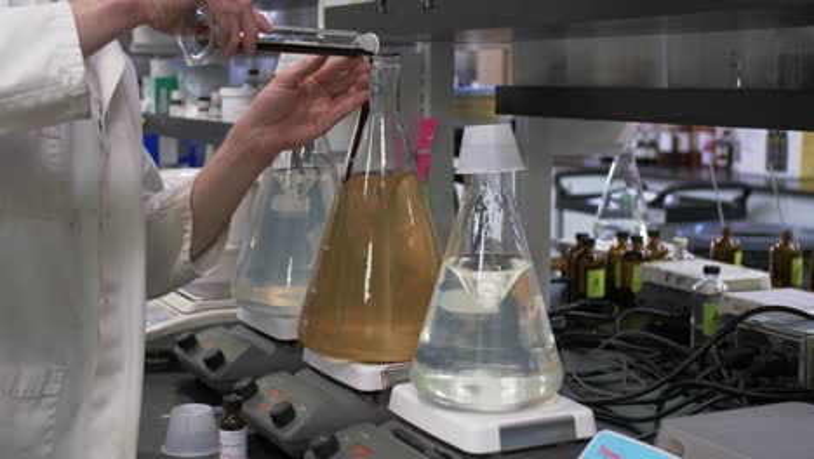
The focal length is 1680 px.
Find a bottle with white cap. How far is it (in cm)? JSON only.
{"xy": [487, 296], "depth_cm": 182.3}
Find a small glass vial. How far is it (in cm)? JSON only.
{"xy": [707, 305], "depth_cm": 223.0}
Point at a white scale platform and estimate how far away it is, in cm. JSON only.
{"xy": [359, 372], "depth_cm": 196.6}
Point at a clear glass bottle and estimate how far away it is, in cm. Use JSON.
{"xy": [373, 246], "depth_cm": 198.6}
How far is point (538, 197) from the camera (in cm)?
250.8
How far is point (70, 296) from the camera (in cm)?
189.6
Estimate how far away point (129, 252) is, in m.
1.93
